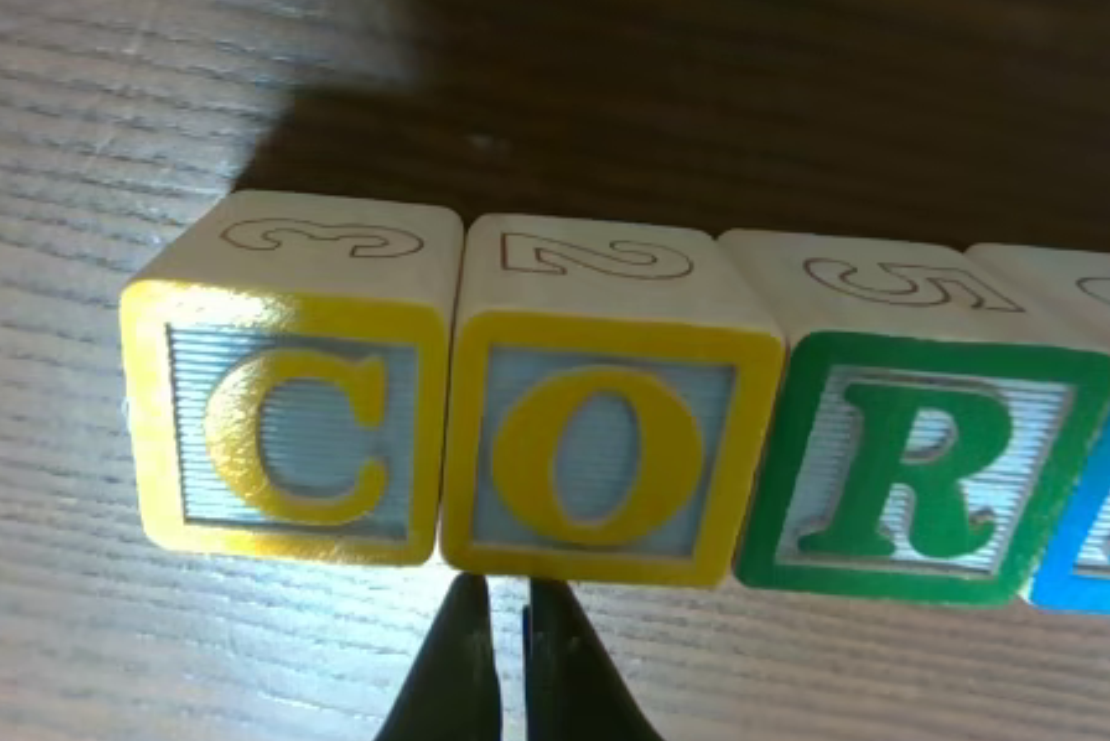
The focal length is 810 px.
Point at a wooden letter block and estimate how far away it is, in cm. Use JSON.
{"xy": [286, 311], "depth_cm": 6.9}
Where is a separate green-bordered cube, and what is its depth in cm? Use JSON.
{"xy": [930, 437], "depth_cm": 7.3}
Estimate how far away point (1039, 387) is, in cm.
7.1
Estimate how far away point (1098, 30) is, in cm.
8.7
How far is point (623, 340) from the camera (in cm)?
6.9
